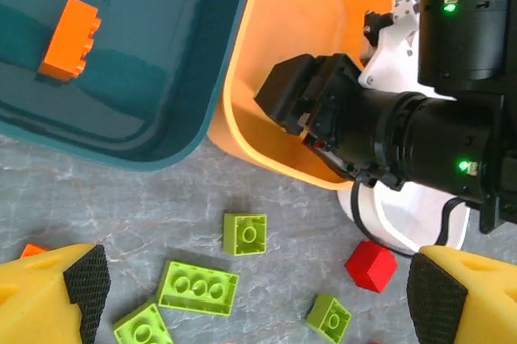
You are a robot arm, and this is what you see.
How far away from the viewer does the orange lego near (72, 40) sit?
25.6 cm

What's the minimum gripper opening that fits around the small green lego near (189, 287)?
3.2 cm

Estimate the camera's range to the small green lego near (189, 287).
30.7 cm

